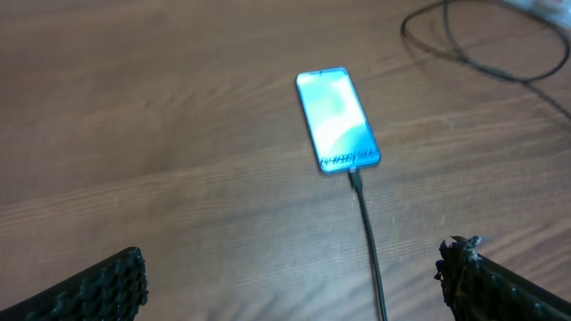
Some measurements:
Prompt: From the tips of the fingers, how far is it to the phone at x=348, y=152 (cm)? Digits only.
Response: 26.8

